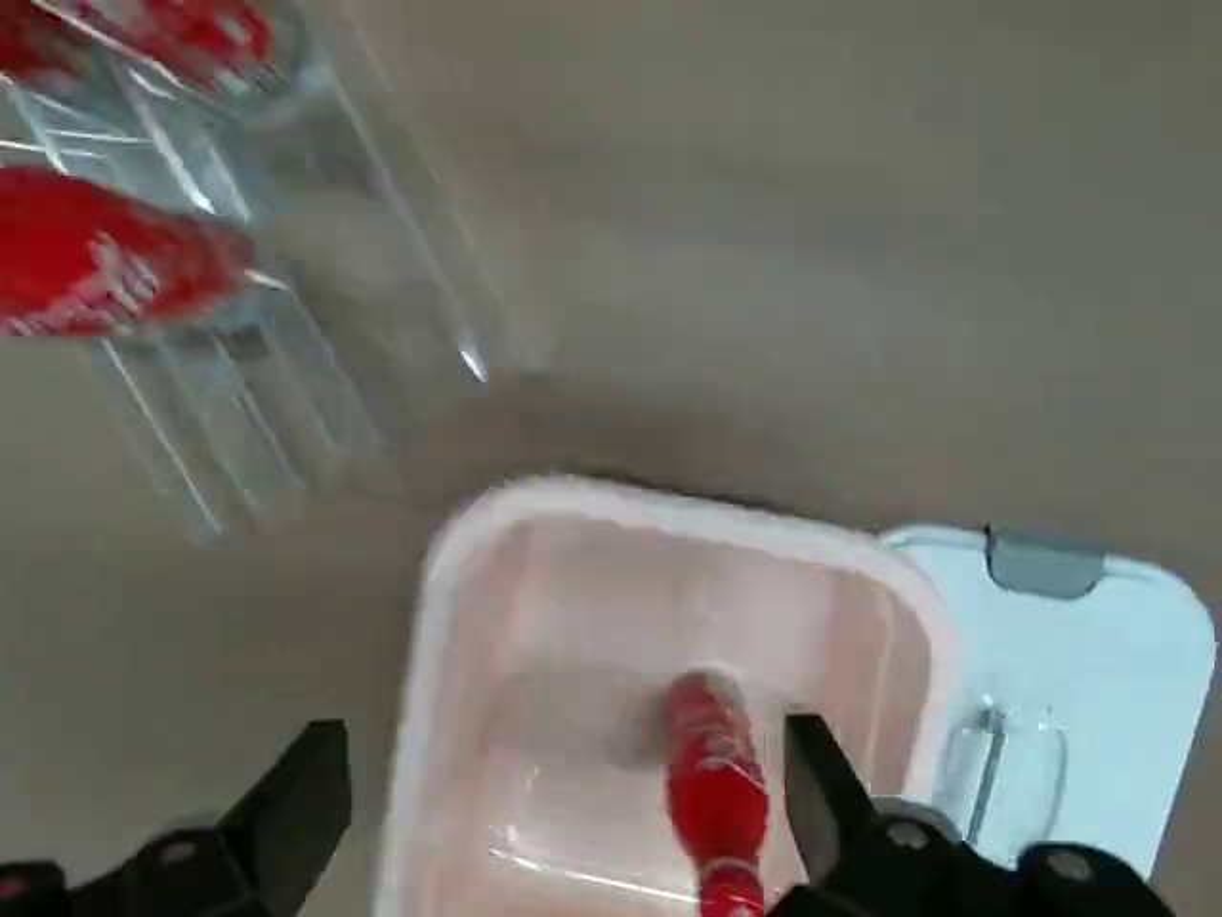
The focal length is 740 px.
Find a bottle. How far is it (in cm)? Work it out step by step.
Pixel: (715, 778)
Edges: (667, 793), (766, 793)
Size in the image = 766 - 667 = 99 px
Actual size ≈ 5.0 cm
Distance from the camera = focal length × actual size / size in the image = 740 × 5.0 / 99 = 37.4 cm
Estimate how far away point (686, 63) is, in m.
0.414
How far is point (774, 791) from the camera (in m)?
0.474
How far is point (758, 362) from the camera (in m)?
0.438
